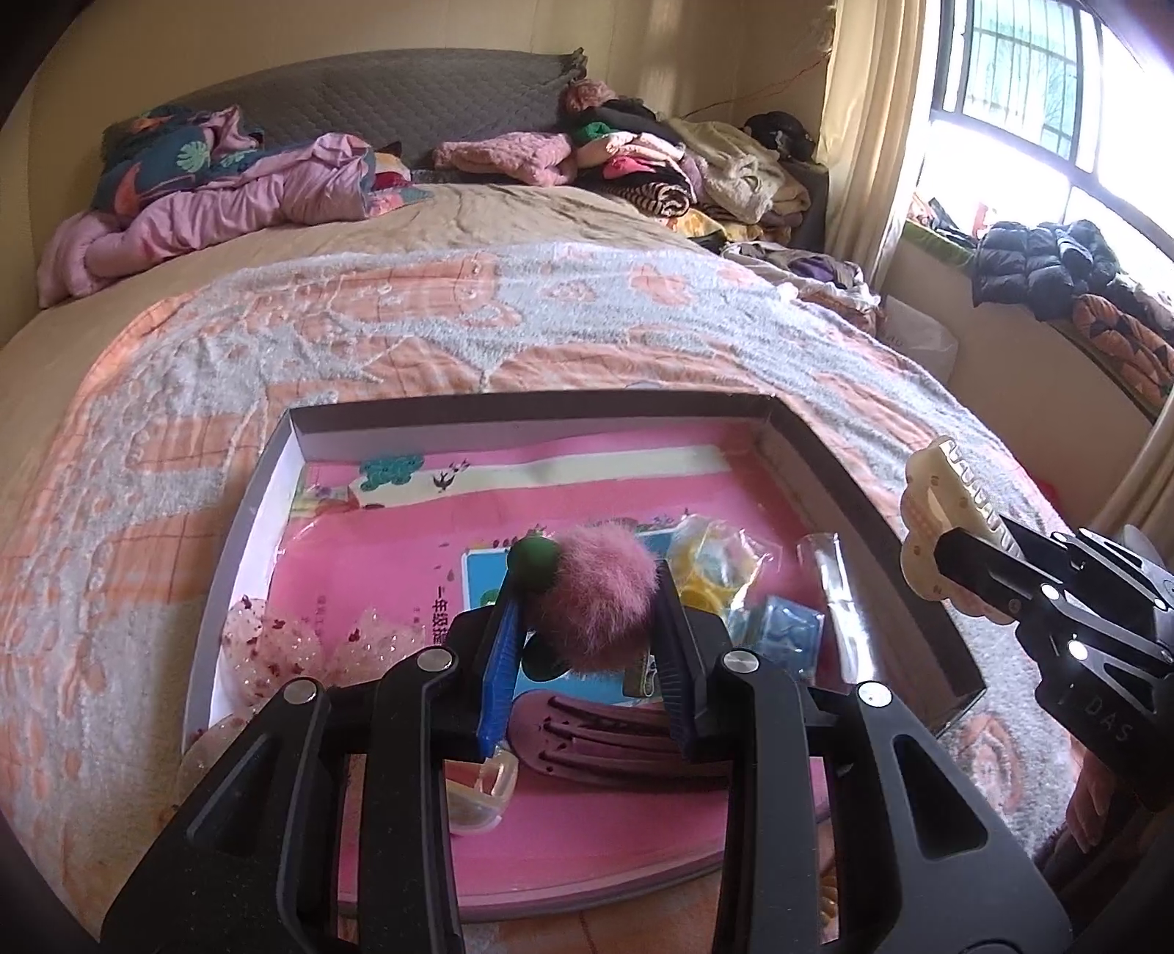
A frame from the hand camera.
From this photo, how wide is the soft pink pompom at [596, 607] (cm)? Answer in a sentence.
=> The soft pink pompom at [596, 607] has a width of 2.4 centimeters.
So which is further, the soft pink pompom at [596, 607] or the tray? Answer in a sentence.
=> Of the soft pink pompom at [596, 607] and the tray, the one sitting further away is the tray.
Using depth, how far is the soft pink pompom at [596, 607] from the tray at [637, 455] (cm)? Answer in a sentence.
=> distance from the soft pink pompom at [596, 607] to the tray at [637, 455] is roughly 17.5 centimeters
